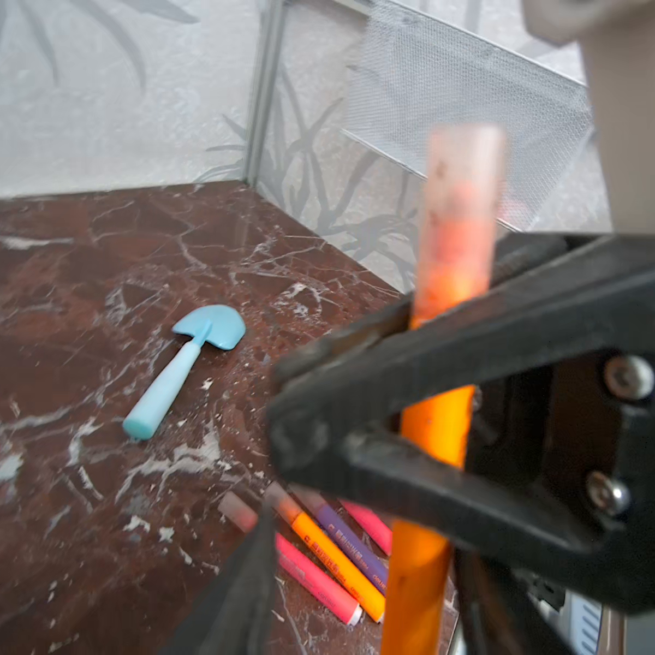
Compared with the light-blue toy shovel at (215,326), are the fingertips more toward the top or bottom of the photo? Bottom
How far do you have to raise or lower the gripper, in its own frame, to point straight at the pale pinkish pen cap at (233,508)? Down 16.8 cm
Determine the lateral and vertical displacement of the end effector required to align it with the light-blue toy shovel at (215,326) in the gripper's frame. Left 17.0 cm; down 10.5 cm
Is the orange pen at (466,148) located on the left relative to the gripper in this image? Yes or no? No
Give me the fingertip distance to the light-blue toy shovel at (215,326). Roughly 38.2 cm
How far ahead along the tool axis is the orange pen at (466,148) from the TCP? Roughly 1.3 cm
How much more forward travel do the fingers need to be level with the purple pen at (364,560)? Roughly 12.8 cm
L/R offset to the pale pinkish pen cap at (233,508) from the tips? Left 10.3 cm
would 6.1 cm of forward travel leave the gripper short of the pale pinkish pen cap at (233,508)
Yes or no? Yes
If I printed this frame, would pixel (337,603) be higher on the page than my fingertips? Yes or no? No
